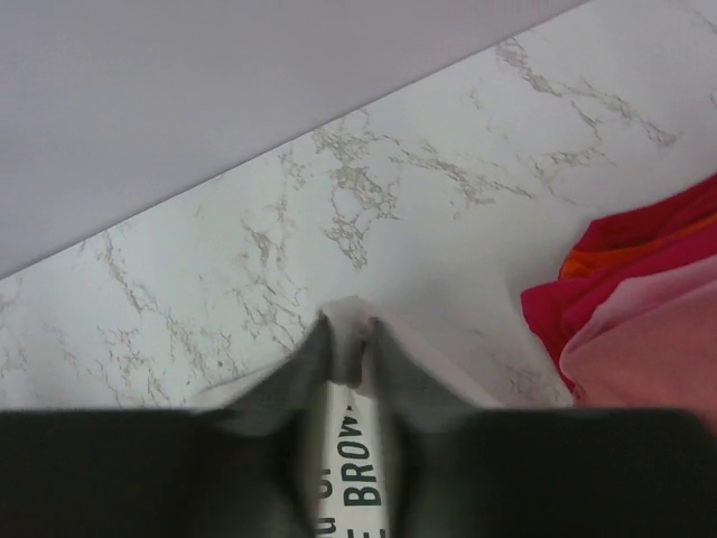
| the spot at pixel 357,493 distance from lens (mm) | 332 |
| farther from camera (the spot at pixel 519,319 vs the spot at pixel 298,409) | spot at pixel 519,319 |
| excess range of the spot at pixel 133,341 relative to the spot at pixel 142,81 (mm) | 132 |
